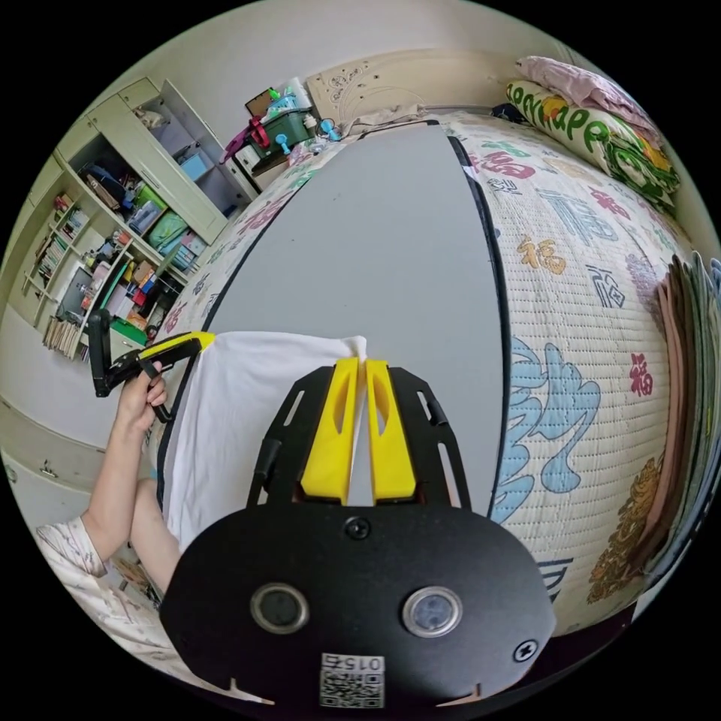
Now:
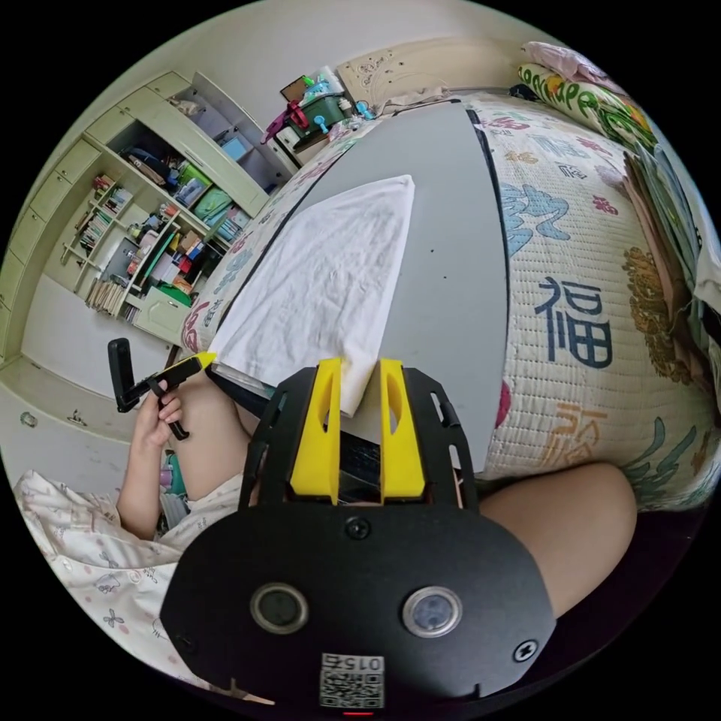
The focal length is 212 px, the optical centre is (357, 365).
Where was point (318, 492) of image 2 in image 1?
on the gripper
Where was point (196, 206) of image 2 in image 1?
[150, 232]
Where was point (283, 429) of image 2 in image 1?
on the gripper
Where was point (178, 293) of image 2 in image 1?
[132, 330]
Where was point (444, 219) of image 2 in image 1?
hidden
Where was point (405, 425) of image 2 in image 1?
moved
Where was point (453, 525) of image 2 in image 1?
on the gripper
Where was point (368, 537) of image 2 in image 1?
on the gripper
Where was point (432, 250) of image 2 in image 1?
hidden
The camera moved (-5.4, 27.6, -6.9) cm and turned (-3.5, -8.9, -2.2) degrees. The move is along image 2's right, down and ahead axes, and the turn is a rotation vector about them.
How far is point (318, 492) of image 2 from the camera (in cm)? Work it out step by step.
In image 1: it moves with the camera, so can't triangulate
Depth ≈ 5.9 cm
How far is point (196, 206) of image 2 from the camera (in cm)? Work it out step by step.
In image 1: (150, 232)
Lens distortion: too large to triangulate
Depth ≈ 162.5 cm
